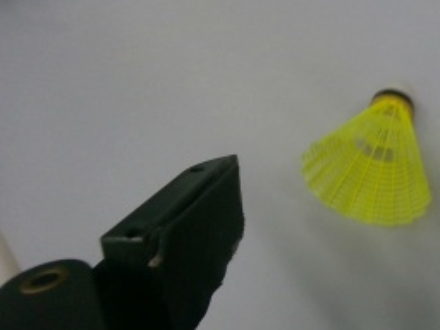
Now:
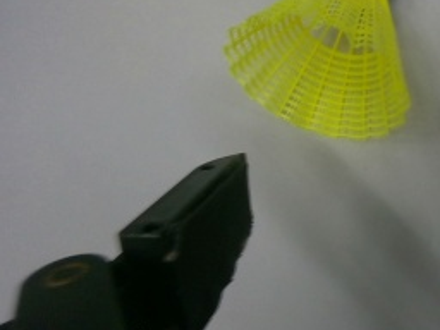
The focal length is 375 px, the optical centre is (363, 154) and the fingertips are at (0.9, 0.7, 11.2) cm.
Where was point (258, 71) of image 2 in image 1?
[318, 171]
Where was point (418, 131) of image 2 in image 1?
[436, 223]
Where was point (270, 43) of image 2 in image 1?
[328, 153]
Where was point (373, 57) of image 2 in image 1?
[400, 165]
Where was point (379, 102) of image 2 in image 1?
[404, 197]
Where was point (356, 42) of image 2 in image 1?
[387, 153]
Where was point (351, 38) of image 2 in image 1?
[383, 150]
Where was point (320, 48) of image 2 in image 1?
[360, 157]
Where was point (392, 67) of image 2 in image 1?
[416, 172]
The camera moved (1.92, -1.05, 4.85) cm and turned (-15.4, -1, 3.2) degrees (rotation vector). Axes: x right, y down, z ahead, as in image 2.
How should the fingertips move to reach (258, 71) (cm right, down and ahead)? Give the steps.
Same point in image 1: (318, 171)
Lens distortion: small
Without the rotation = (318, 171) rotated by (15.4, 1, -3.2) degrees = (322, 71)
Parallax in x = 322 - 258 = 64 px
Pixels from centre = 322 - 363 = -41 px
Depth = (focal length · move right - pixels from centre · move ahead) / parallax = (375 · 1.92 - (-41) · 4.85) / 64 = (720 - (-198.85)) / 64 = 918.85 / 64 = 14.4 cm
Right of the camera = (x - centre x) · depth / focal length = (258 - 363) · 14.4 / 375 = -4.0 cm
Down from the camera = (y - centre y) · depth / focal length = (71 - 154) · 14.4 / 375 = -3.2 cm
From the fingertips = (right, down, depth) - fingertips = (-4.0, -3.2, 14.4) - (0.9, 0.7, 11.2) = (-4.9, -3.9, 3.2) cm
If I closed now, would that point be between the fingertips? no
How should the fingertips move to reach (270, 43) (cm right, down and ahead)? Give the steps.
Same point in image 1: (328, 153)
Lens distortion: small
Without the rotation = (328, 153) rotated by (15.4, 1, -3.2) degrees = (331, 52)
Parallax in x = 331 - 270 = 61 px
Pixels from centre = 331 - 363 = -32 px
Depth = (focal length · move right - pixels from centre · move ahead) / parallax = (375 · 1.92 - (-32) · 4.85) / 61 = (720 - (-155.2)) / 61 = 875.2 / 61 = 14.3 cm
Right of the camera = (x - centre x) · depth / focal length = (270 - 363) · 14.3 / 375 = -3.5 cm
Down from the camera = (y - centre y) · depth / focal length = (43 - 154) · 14.3 / 375 = -4.2 cm
From the fingertips = (right, down, depth) - fingertips = (-3.5, -4.2, 14.3) - (0.9, 0.7, 11.2) = (-4.4, -4.9, 3.1) cm
If I closed now, would that point be between the fingertips? no
